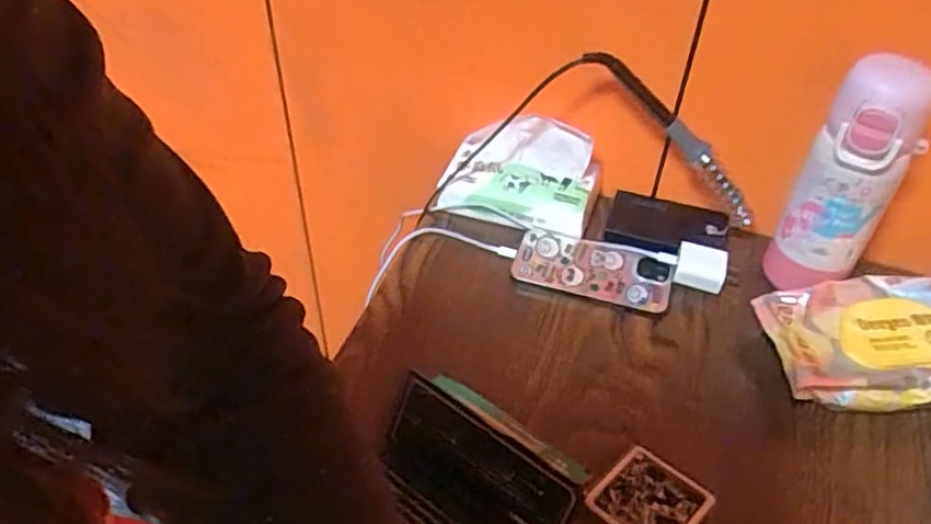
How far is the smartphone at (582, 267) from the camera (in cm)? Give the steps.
Edge pixels: (517, 250), (671, 287)
Physical size across the view ≈ 14.3 cm
Size in pixels = √((671 - 517)² + (287 - 250)²) = 158 px
Focal length ≈ 720 px
Distance from the camera = focal length × physical size / size in pixels = 720 × 14.3 / 158 = 65.2 cm
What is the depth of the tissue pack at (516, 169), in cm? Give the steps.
Edge pixels: (449, 161), (595, 194)
Physical size across the view ≈ 14.4 cm
Size in pixels = √((595 - 449)² + (194 - 161)²) = 150 px
Distance from the camera = focal length × physical size / size in pixels = 720 × 14.4 / 150 = 69.1 cm
